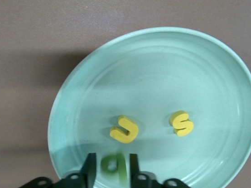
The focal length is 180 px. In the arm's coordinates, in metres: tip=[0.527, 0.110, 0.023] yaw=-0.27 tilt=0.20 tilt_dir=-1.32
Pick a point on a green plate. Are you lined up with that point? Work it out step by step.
Green plate: pixel (169, 72)
Where the gripper would land: (112, 152)
Gap right in the image: about 0.056 m
Gap up in the image: about 0.082 m
Image right, in the arm's axes = (cos(yaw), sin(yaw)) = (cos(-0.27), sin(-0.27)) = (0.964, -0.267)
Image up, in the arm's axes = (-sin(yaw), cos(yaw)) = (0.267, 0.964)
Move = gap right * image right + gap up * image up = 0.056 * (0.964, -0.267) + 0.082 * (0.267, 0.964) = (0.076, 0.064) m
Goal = tip + move = (0.527, 0.110) + (0.076, 0.064) = (0.603, 0.174) m
Distance to move = sqrt(0.076^2 + 0.064^2) = 0.099 m
Lined up (within 0.02 m)? 0.099 >= 0.02, so no
